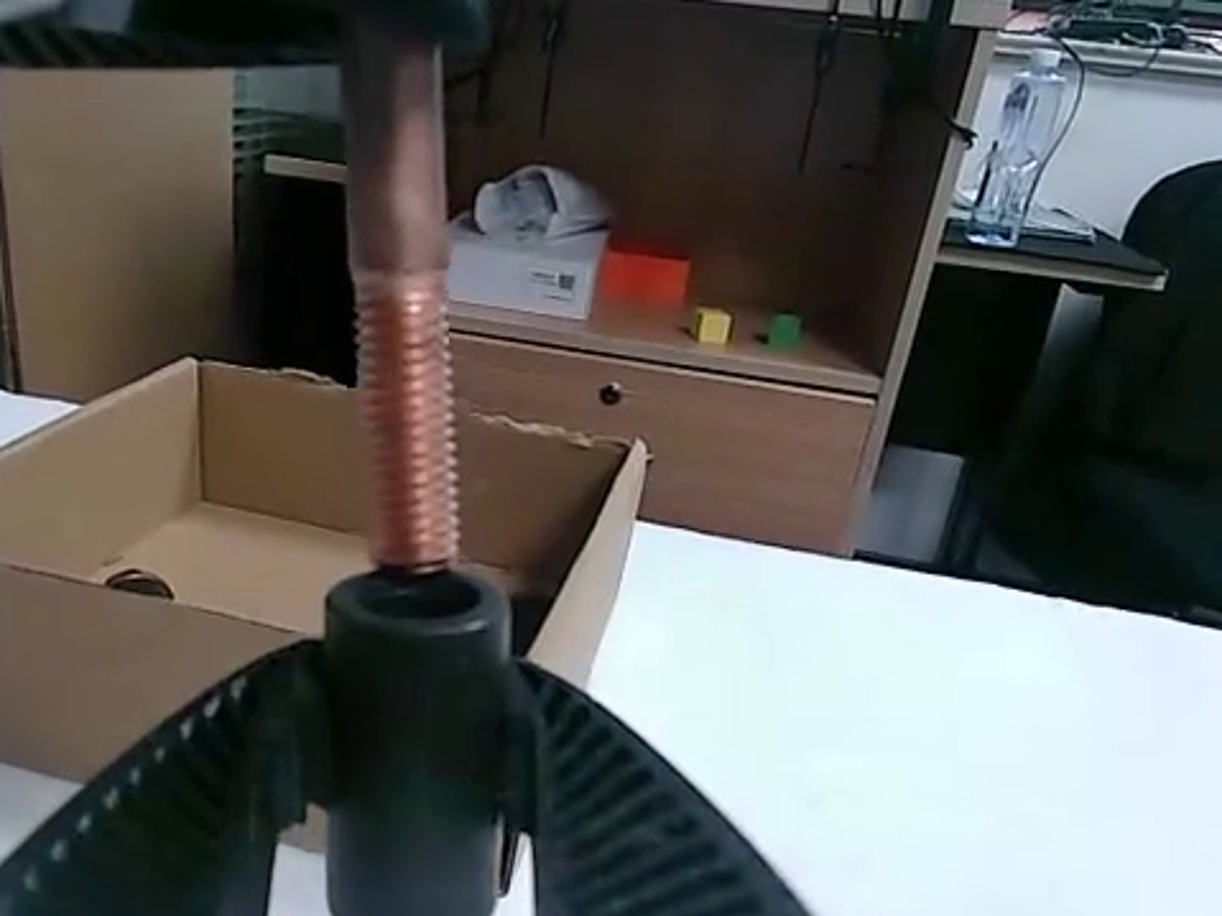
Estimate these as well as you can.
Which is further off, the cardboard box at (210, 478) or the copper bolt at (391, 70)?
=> the cardboard box
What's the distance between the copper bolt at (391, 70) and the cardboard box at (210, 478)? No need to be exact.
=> about 29 centimetres
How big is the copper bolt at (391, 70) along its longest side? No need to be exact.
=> about 6 centimetres
